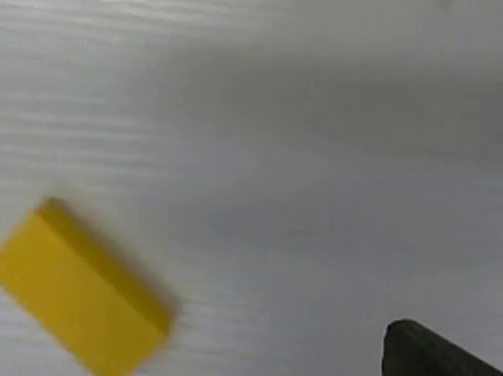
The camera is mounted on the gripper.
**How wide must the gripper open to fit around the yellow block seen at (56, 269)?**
27 mm, roughly.

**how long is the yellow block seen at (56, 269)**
Estimated 49 mm.

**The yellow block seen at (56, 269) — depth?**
Around 209 mm.

